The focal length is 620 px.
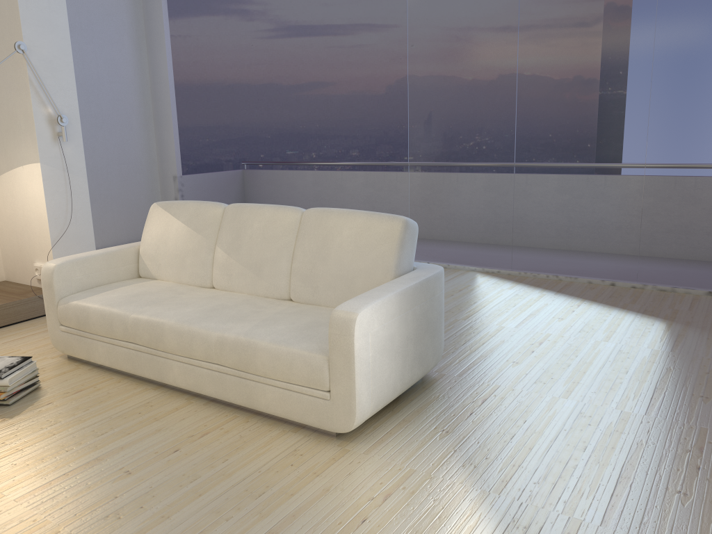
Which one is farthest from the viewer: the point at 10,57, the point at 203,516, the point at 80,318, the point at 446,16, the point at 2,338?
the point at 446,16

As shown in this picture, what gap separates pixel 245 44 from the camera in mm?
10278

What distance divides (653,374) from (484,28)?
3173 mm

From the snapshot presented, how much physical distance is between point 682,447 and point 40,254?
4.25 meters

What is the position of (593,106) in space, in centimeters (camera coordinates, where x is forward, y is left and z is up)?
(470, -181, 123)

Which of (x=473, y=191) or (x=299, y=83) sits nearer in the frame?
(x=473, y=191)

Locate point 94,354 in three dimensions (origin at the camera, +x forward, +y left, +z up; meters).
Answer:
(3.39, 1.44, -0.48)

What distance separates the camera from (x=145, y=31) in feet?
23.4

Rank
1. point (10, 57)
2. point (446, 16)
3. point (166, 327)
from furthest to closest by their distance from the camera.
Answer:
point (446, 16) > point (10, 57) > point (166, 327)

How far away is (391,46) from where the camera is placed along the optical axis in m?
10.6

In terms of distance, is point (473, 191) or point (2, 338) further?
point (473, 191)

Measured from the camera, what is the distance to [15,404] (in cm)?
299

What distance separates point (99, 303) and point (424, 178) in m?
3.19

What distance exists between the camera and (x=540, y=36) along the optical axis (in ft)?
15.8

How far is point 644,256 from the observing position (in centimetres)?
472

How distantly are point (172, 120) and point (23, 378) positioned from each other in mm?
4710

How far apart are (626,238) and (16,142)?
458 cm

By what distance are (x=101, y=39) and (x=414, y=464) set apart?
6.17m

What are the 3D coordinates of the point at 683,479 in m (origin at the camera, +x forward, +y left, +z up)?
(2.21, -1.17, -0.76)

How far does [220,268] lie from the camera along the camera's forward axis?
3516 mm

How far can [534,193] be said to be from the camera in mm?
5077

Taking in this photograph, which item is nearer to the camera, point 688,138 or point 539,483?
point 539,483

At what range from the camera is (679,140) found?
14.5 ft
